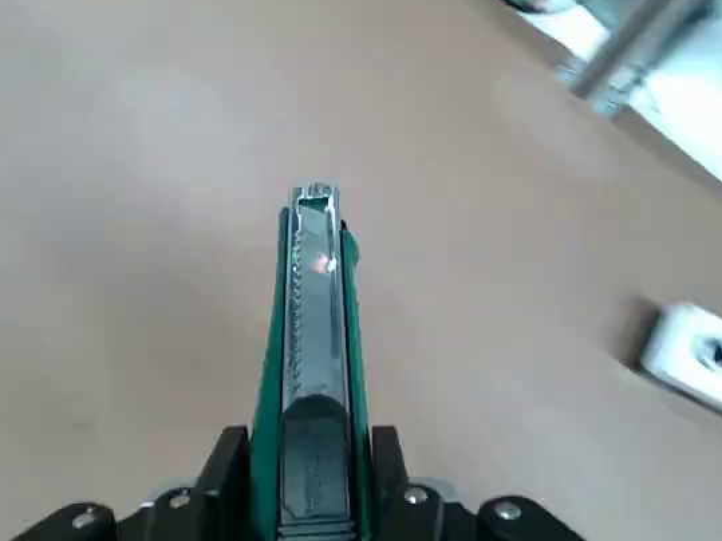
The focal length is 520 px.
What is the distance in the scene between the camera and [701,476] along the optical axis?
538 mm

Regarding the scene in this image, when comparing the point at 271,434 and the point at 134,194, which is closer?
the point at 271,434

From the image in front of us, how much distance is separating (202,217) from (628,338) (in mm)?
485

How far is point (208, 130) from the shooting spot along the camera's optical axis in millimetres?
602

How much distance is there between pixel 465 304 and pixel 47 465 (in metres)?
0.482

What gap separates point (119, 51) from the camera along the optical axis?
0.619 metres

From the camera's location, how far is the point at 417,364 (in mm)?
557

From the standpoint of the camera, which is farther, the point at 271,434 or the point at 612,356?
the point at 612,356

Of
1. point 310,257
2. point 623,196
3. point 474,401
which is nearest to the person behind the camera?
point 310,257

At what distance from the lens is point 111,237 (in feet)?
1.909

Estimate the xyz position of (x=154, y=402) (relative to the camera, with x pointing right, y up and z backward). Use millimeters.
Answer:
(-223, -143, -552)

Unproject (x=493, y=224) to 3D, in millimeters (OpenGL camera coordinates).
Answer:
(147, 52, -582)

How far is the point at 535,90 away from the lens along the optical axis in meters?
0.607

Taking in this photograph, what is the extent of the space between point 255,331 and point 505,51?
1.435 ft

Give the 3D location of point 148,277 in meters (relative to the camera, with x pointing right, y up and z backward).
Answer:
(-0.240, -0.008, -0.574)

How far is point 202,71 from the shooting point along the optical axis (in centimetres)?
61.4

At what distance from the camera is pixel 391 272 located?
0.573 m

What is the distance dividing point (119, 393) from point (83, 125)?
32.0 cm

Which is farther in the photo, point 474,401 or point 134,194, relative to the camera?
point 134,194

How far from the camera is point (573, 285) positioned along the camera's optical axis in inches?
22.44

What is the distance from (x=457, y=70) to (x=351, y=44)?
0.130 m

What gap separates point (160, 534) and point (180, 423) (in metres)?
0.494

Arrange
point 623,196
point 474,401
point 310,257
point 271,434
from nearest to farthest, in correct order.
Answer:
point 271,434 → point 310,257 → point 474,401 → point 623,196
